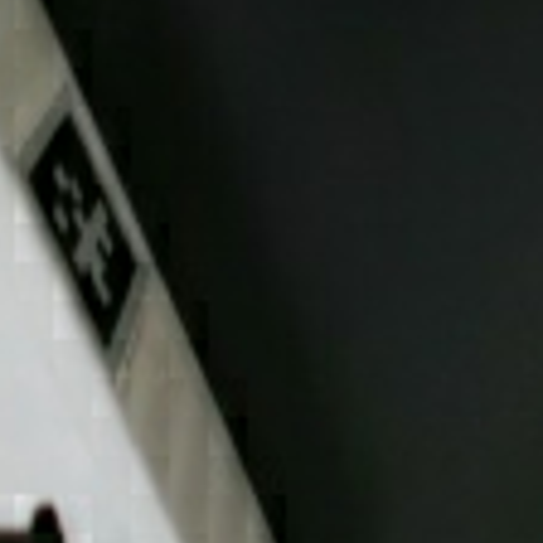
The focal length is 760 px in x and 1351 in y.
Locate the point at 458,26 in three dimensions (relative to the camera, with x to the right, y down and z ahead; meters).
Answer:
(0.033, -0.025, 0.134)

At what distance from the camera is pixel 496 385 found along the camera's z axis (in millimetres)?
149

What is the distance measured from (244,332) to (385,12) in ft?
0.145

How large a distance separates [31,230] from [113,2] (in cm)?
3.2

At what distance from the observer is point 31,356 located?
0.153 metres

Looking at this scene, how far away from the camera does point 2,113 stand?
0.385 ft

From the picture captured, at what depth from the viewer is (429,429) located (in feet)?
0.499

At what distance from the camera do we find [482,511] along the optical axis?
155 millimetres

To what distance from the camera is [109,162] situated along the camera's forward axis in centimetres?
14.3

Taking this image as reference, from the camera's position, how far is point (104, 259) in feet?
0.434

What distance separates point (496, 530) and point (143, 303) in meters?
0.076

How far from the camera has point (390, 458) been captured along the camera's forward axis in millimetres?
154

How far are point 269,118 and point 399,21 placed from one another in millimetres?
26

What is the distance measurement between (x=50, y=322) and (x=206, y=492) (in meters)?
0.035

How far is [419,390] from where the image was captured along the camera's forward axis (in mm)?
150

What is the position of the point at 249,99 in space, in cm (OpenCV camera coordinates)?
(-0.4, -1.8, 14.0)

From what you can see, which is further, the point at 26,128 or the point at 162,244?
the point at 162,244

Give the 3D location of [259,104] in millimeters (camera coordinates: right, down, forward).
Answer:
(-2, -17, 140)

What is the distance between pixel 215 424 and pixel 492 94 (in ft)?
0.209
